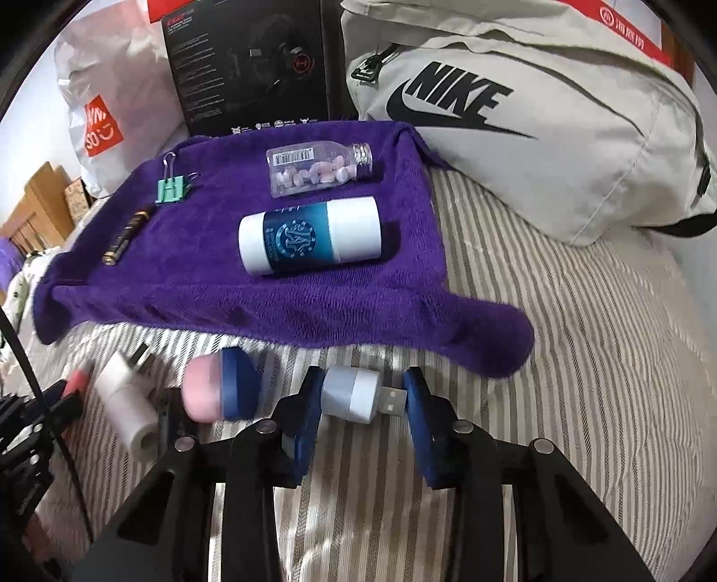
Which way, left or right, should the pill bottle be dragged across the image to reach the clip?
left
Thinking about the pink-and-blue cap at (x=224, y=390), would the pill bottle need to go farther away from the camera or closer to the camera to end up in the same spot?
closer
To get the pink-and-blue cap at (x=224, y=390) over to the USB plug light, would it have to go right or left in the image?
right
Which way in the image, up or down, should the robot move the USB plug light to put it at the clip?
up
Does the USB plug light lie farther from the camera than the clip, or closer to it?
closer
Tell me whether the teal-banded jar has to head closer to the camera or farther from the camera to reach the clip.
farther
